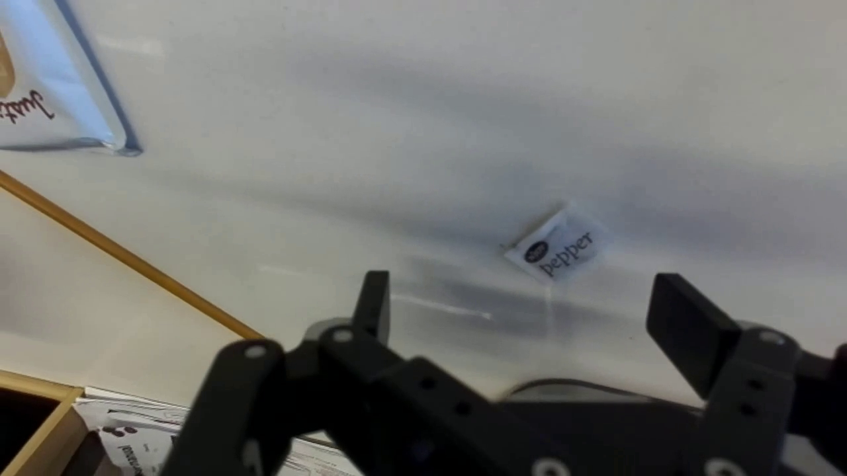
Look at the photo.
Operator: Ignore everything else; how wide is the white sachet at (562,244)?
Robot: Just about 3.6 cm.
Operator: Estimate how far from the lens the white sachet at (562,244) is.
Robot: Estimated at 19.3 cm.
